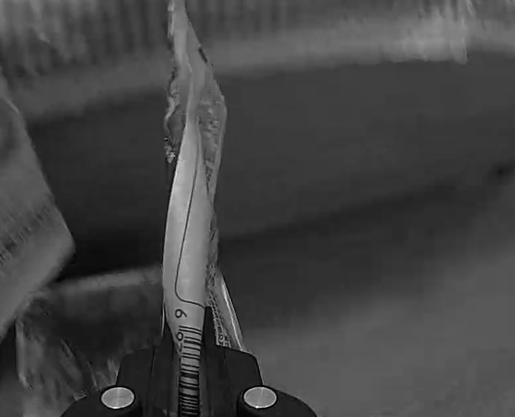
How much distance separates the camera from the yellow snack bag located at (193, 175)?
roughly 4.7 inches
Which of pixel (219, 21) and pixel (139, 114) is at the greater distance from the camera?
pixel (139, 114)
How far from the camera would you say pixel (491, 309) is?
roughly 22.3 inches
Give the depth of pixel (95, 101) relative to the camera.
roughly 10.1 inches
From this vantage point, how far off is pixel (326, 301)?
roughly 21.2 inches
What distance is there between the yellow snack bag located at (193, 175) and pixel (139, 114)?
roughly 7.3 inches
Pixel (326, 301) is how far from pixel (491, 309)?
roughly 11.5 inches
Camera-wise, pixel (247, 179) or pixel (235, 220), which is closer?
pixel (247, 179)
